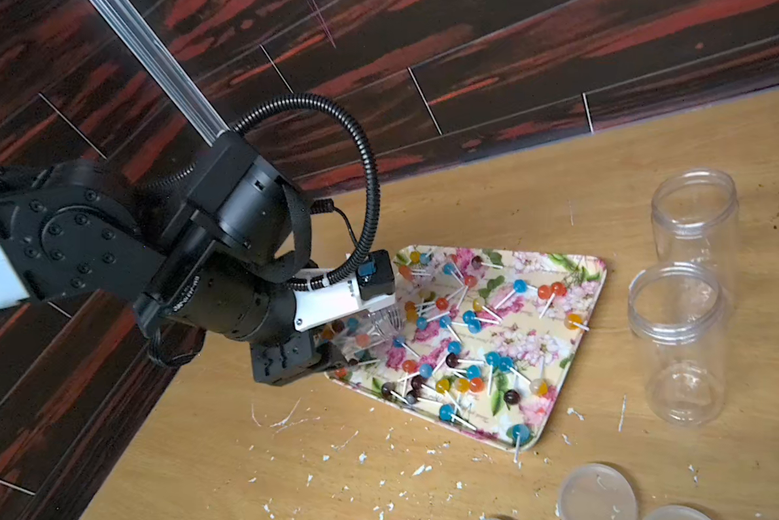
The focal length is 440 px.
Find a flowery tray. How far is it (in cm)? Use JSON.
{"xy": [594, 274], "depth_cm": 45.4}
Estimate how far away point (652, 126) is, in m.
0.547
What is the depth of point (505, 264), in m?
0.522
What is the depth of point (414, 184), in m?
0.747
